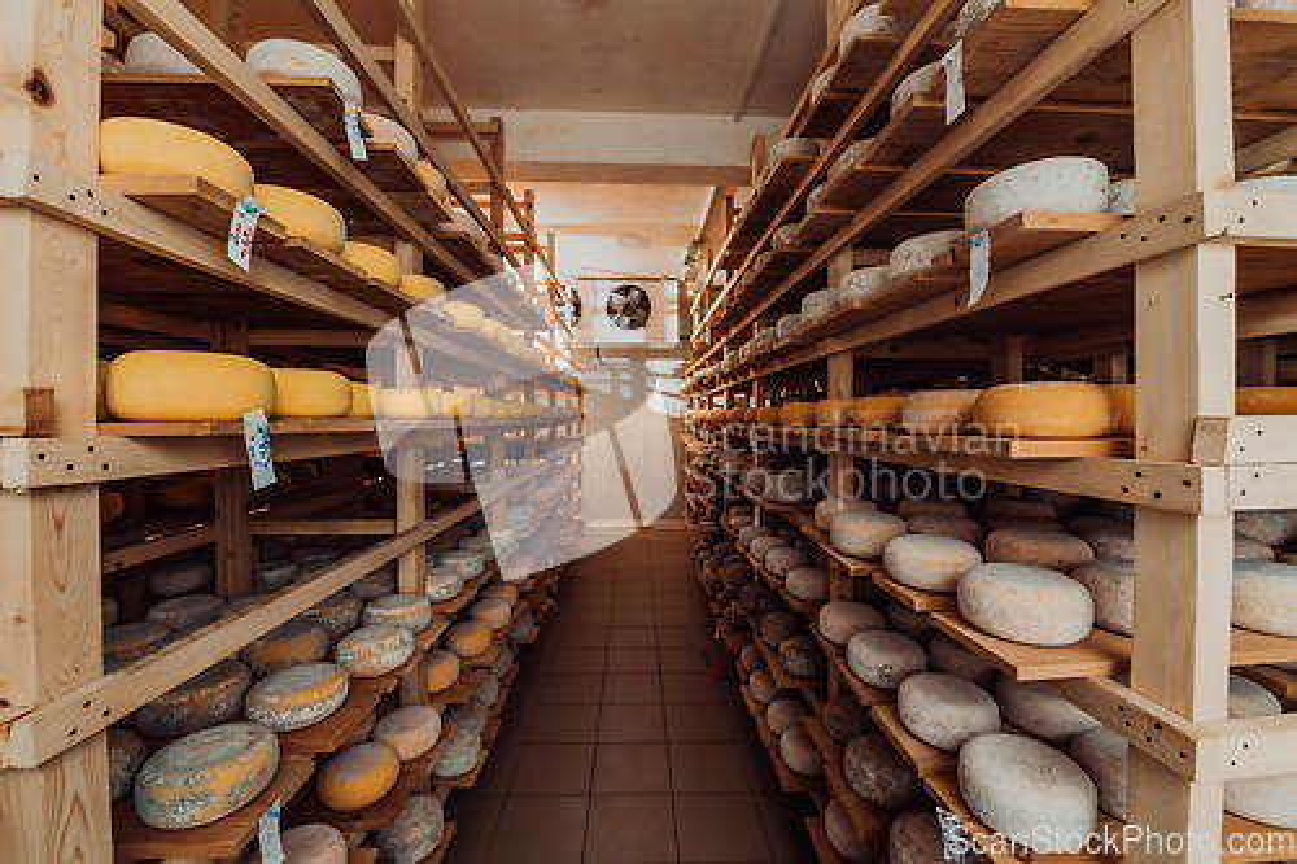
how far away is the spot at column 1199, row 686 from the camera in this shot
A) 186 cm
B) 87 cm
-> B)
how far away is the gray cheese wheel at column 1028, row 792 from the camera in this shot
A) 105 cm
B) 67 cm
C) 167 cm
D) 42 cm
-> A)
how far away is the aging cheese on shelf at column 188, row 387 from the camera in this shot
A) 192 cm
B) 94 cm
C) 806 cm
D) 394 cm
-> B)
